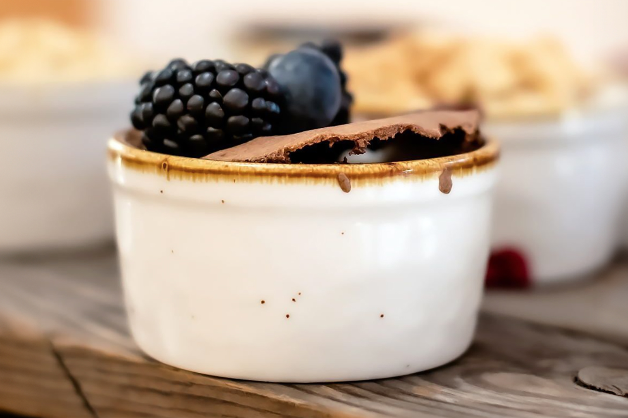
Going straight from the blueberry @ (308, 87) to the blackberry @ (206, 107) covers 2 centimetres.
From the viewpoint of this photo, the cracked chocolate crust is 23 centimetres away.
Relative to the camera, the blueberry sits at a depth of 24 centimetres.
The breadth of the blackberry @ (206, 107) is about 2 centimetres.
